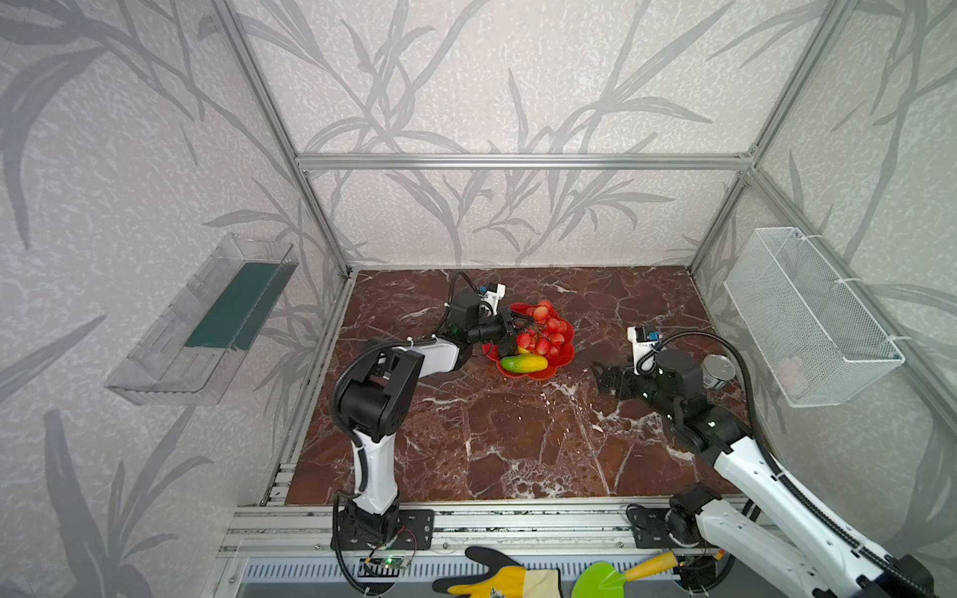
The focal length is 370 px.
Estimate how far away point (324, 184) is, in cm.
102.7
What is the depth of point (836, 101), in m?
0.756
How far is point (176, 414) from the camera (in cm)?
64.4
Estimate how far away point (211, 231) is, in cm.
71.9
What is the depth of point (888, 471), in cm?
65.5
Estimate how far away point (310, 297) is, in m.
1.081
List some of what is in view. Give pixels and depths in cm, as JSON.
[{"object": "green circuit board", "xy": [389, 561], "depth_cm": 71.7}, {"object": "green toy shovel", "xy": [597, 579], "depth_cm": 70.0}, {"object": "yellow black work glove", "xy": [504, 577], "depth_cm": 68.3}, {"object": "metal tin can", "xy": [716, 368], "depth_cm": 94.0}, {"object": "white wire mesh basket", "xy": [815, 354], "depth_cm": 77.7}]
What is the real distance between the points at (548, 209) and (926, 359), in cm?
84.3
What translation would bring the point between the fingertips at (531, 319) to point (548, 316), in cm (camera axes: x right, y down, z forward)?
4.3, -0.9, -0.1
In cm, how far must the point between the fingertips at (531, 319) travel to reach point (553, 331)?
6.3
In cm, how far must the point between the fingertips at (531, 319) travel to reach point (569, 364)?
16.1
